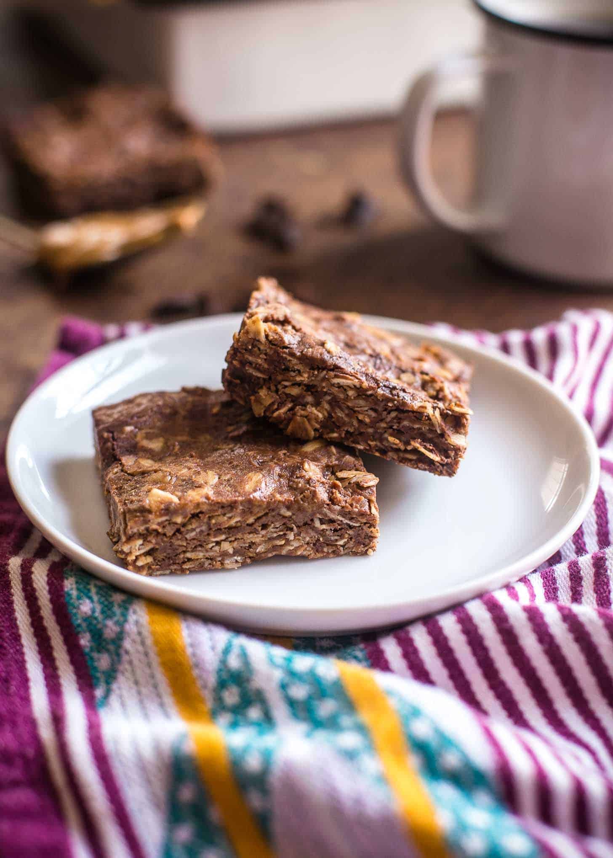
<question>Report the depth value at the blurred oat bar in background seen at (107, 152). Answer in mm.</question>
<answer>617 mm.</answer>
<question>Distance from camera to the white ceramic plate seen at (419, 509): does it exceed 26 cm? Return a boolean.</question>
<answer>True</answer>
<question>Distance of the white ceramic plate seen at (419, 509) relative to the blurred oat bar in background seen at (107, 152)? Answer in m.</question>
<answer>0.289 m.</answer>
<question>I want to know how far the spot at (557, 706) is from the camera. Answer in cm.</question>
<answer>34.5 cm.</answer>
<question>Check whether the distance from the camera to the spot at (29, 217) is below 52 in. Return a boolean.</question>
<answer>True</answer>
